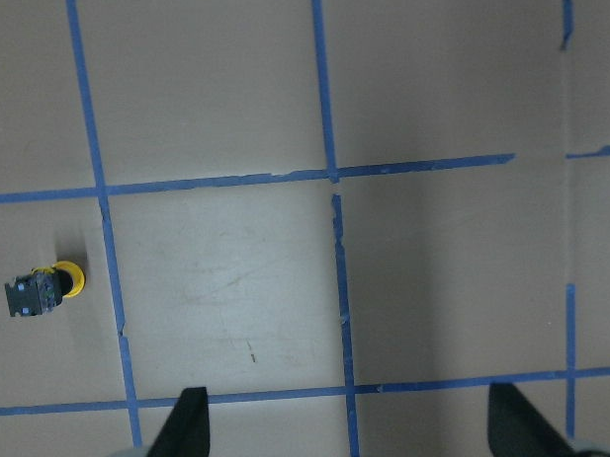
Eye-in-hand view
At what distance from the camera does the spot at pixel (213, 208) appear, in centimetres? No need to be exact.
48
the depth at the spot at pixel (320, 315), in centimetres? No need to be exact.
49
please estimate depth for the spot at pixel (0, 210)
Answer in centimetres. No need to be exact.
48
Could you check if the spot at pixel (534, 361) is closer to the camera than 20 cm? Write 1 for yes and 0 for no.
0
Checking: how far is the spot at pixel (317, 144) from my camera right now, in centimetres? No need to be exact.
46
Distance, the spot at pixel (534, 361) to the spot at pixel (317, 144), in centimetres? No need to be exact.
33
